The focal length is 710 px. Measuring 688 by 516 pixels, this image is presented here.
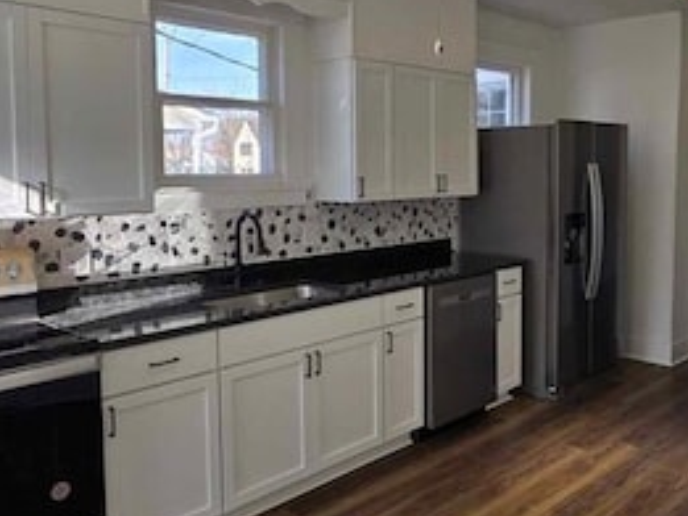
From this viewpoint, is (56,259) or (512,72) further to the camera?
(512,72)

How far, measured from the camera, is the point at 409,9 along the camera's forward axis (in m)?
3.94

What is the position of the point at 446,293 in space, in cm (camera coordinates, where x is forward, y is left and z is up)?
(386, -58, -18)

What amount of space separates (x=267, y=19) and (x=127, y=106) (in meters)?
1.08

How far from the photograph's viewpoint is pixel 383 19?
3.81 metres

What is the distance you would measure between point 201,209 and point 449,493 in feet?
5.78

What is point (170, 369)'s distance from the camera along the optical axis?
2754mm

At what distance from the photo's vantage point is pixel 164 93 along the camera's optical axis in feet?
11.0

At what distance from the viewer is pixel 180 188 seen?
3.41 m

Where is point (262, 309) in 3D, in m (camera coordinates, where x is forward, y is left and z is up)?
(3.04, 0.32, -0.20)

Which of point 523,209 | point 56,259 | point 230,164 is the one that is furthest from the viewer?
point 523,209

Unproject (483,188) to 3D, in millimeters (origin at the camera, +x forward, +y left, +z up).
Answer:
(4719, -968, 486)

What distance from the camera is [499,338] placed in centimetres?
426

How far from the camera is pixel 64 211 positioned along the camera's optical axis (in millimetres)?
2765

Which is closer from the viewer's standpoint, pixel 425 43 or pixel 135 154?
pixel 135 154

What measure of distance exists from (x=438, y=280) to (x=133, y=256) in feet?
5.06

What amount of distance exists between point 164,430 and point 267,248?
126 centimetres

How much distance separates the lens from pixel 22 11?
261 centimetres

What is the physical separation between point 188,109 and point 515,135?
6.98 feet

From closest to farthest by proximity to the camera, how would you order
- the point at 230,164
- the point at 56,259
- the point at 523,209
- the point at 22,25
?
the point at 22,25 → the point at 56,259 → the point at 230,164 → the point at 523,209

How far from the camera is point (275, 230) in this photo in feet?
12.5

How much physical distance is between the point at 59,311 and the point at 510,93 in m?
3.71
